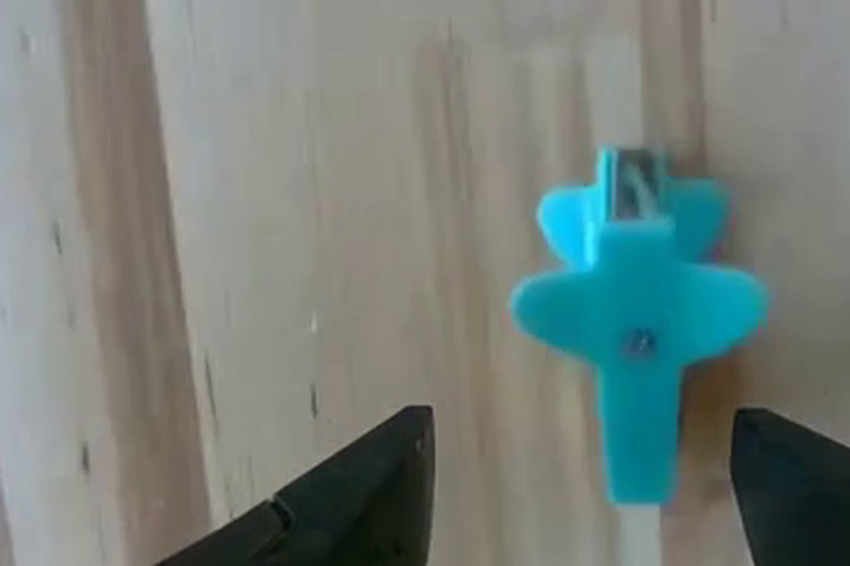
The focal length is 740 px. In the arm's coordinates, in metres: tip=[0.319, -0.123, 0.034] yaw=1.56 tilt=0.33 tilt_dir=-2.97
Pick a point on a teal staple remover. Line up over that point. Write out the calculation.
Teal staple remover: pixel (638, 331)
Spot straight below the gripper: (580, 419)
Gap right in the image ≈ 0.007 m
Gap up in the image ≈ 0.018 m
Image right, in the arm's axes = (cos(yaw), sin(yaw)) = (cos(1.56), sin(1.56)) = (0.011, 1.000)
Image up, in the arm's axes = (-sin(yaw), cos(yaw)) = (-1.000, 0.011)
Move = gap right * image right + gap up * image up = 0.007 * (0.011, 1.000) + 0.018 * (-1.000, 0.011) = (-0.018, 0.007) m
Goal = tip + move = (0.319, -0.123) + (-0.018, 0.007) = (0.301, -0.116) m
Distance to move = sqrt((-0.018)^2 + 0.007^2) = 0.019 m
Lined up already (within 0.02 m)? 0.019 < 0.02, so yes
